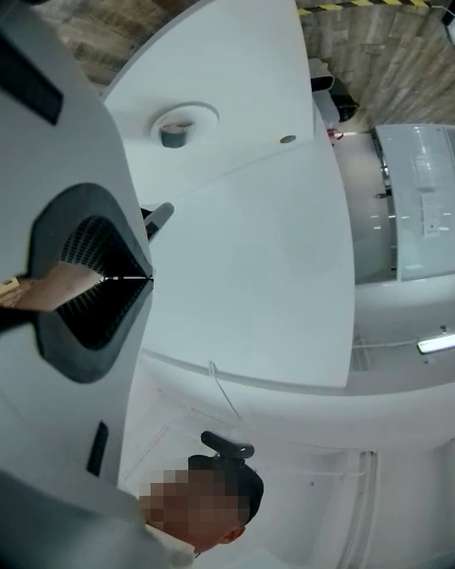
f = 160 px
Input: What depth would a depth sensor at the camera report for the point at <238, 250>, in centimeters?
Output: around 83.5 cm
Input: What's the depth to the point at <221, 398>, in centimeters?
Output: around 153.2 cm
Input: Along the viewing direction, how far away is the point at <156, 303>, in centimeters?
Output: around 137.8 cm
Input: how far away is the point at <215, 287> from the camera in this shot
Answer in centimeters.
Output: around 100.5 cm
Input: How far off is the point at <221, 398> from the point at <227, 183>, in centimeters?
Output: around 189.2 cm
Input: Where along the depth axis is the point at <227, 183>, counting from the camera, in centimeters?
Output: around 71.4 cm
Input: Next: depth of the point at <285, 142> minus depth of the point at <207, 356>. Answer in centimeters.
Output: around -89.6 cm
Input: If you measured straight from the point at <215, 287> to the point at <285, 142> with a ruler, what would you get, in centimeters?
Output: around 82.7 cm
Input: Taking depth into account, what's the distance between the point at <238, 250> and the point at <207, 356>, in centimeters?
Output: around 101.0 cm
